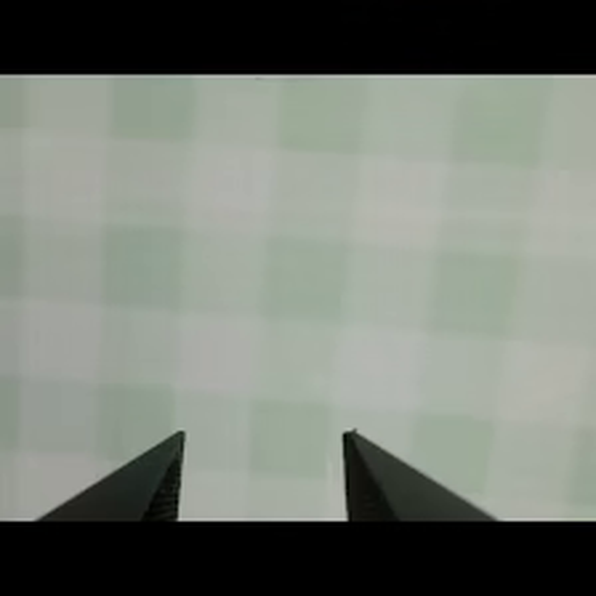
Range to the surface at (272,208)?
1) 29.3 cm
2) 57.1 cm
3) 111.3 cm
4) 15.1 cm
=> 1
In this picture, how far from the camera is the surface at (78,403)?
1) 30.8 cm
2) 50.0 cm
=> 1
What's the camera's distance to the surface at (560,498)?
1) 16.9 cm
2) 54.1 cm
3) 30.3 cm
=> 3
Let me know the depth of the surface at (557,379).
1) 29.7 cm
2) 62.0 cm
3) 129.2 cm
=> 1
Is the surface at (331,307) less than 20 cm from the camera?
1) No
2) Yes
=> 1
Let me know the depth of the surface at (224,317).
1) 18.9 cm
2) 30.0 cm
=> 2
